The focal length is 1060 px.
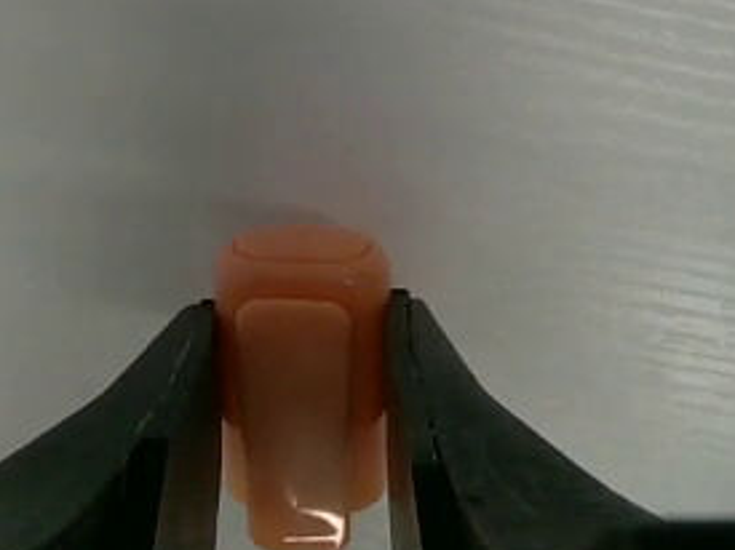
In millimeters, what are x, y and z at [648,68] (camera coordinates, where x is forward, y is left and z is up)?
(144, -39, 29)

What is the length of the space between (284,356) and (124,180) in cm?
3.9

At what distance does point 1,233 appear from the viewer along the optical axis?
160 mm

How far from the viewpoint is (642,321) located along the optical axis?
0.161 m

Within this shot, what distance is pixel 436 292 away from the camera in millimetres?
160

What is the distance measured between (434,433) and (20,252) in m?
0.089

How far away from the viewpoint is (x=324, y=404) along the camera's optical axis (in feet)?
0.465

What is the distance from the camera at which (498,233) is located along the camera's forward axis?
0.511 feet

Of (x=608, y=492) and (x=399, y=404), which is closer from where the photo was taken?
(x=608, y=492)

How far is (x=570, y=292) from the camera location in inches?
6.28

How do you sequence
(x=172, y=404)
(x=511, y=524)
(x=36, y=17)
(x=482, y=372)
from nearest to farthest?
(x=511, y=524) < (x=172, y=404) < (x=36, y=17) < (x=482, y=372)

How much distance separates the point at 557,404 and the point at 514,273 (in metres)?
0.024

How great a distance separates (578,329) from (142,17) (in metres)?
0.079

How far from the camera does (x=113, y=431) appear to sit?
0.098 metres

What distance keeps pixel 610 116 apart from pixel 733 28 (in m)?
0.020

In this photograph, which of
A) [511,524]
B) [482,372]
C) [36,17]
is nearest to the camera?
[511,524]

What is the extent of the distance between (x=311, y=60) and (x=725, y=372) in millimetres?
79

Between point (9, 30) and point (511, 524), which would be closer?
point (511, 524)

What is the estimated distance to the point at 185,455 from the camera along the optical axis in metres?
0.105

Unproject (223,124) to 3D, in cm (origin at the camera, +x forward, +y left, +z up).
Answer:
(15.1, 2.1, 2.2)

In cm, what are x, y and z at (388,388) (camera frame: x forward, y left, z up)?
(12.7, -0.2, -1.3)

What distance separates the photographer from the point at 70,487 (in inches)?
3.34

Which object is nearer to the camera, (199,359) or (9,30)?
(199,359)
